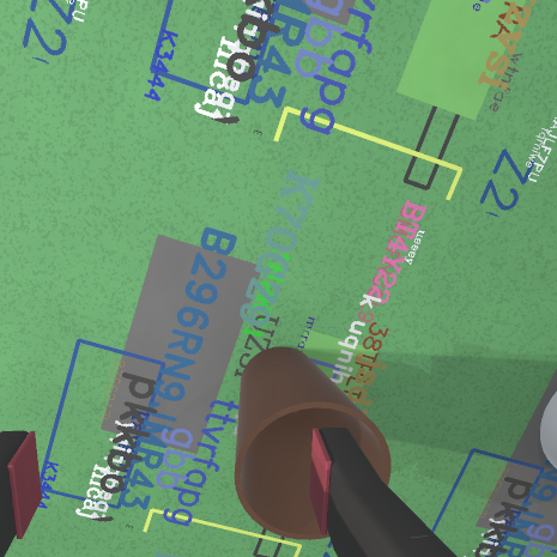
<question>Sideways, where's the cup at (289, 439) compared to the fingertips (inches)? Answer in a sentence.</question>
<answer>The arm's lateral step to align the jaws with the cup at (289, 439) is 2.3 inches right.</answer>
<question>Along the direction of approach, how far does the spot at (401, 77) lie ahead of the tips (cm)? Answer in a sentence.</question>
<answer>Depth-wise, along the approach, the spot at (401, 77) lies in front of the fingers by 15.3 centimeters.</answer>
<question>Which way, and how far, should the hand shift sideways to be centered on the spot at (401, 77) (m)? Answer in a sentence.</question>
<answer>Seen from the wrist camera, the spot at (401, 77) is offset from the fingertips by 0.118 meters right.</answer>
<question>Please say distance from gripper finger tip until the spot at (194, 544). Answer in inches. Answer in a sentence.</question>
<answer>The spot at (194, 544) is located 8.9 inches from the end effector's fingertips.</answer>
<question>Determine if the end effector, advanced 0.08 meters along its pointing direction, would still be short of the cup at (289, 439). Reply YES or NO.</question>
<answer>YES</answer>
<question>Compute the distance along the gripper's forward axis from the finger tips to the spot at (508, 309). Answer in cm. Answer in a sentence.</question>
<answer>For the fingertips to be even with the spot at (508, 309), the arm must advance 15.3 centimeters.</answer>
